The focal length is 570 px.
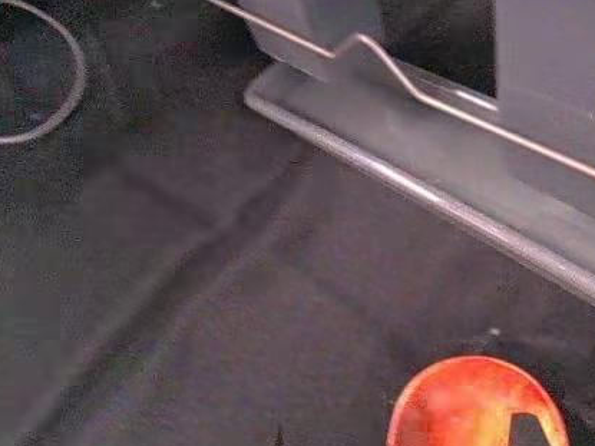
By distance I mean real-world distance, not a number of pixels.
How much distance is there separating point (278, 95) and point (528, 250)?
16.8 cm

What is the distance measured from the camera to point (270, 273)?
0.28m

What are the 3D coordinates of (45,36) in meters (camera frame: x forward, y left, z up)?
(0.450, 0.190, 0.142)

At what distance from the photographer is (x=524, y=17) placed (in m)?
0.15

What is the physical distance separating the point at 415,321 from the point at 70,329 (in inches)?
6.92

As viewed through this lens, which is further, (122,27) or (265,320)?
(122,27)

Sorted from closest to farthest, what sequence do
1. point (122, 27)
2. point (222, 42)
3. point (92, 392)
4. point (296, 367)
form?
point (296, 367), point (92, 392), point (222, 42), point (122, 27)

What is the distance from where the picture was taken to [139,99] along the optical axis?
1.245 feet

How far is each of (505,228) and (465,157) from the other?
0.05m

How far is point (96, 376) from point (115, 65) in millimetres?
225

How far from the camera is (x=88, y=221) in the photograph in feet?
1.10

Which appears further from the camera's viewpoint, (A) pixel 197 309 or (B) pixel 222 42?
(B) pixel 222 42

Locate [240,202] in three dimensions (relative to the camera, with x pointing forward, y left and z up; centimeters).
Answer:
(30.8, 3.0, 1.1)

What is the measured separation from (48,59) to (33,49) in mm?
21

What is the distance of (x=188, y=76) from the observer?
0.38 meters

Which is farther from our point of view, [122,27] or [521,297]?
[122,27]

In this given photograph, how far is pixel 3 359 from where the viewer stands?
30.3 centimetres

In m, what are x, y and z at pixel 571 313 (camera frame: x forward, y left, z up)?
(0.221, -0.112, -0.037)

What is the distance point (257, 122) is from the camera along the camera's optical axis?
1.104ft

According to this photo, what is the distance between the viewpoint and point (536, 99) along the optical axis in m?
0.18

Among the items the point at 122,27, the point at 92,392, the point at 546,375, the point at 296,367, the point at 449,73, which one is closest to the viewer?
the point at 546,375

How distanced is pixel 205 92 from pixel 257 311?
161mm

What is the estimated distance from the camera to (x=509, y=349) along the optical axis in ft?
0.73
